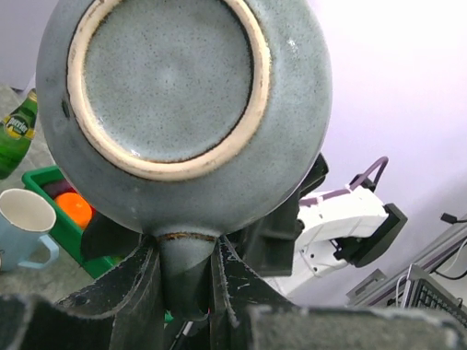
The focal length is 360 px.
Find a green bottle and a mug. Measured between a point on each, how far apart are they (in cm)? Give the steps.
Green bottle: pixel (6, 145), depth ≈ 63.5 cm
Mug: pixel (17, 226), depth ≈ 47.7 cm
Offset across the image ≈ 16.3 cm
Depth offset = 63.5 - 47.7 = 15.8 cm
Straight-line distance = √(offset across the image² + depth offset²) = √(16.3² + 15.8²) = 22.7 cm
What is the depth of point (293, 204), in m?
0.239
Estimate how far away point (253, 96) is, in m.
0.096
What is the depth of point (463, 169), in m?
0.794
